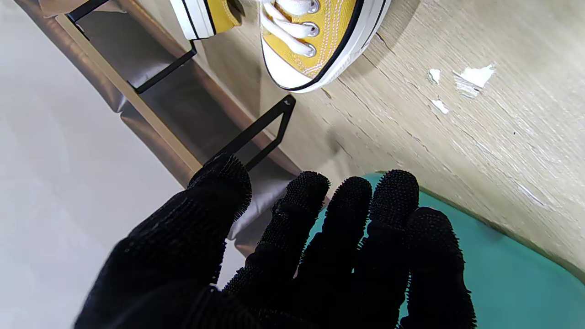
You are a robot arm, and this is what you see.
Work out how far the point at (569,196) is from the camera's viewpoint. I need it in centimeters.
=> It's roughly 14.9 centimeters from the lens.
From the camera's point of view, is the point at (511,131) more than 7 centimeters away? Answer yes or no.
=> yes
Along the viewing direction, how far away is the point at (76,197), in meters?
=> Approximately 0.503 meters.
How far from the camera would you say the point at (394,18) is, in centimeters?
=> That's 15.6 centimeters.
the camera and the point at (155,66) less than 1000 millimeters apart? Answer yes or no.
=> yes
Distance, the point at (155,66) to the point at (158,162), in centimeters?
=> Around 24.1 centimeters, point to point.
